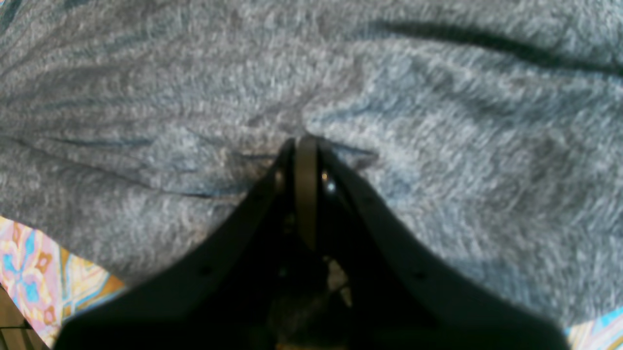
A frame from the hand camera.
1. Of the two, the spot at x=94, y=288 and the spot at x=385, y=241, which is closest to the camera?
The spot at x=385, y=241
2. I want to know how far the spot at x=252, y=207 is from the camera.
79mm
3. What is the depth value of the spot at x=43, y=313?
169mm
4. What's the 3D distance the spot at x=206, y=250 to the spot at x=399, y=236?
47mm
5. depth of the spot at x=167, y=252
126mm
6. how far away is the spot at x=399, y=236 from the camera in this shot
67mm
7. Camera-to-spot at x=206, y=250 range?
64mm
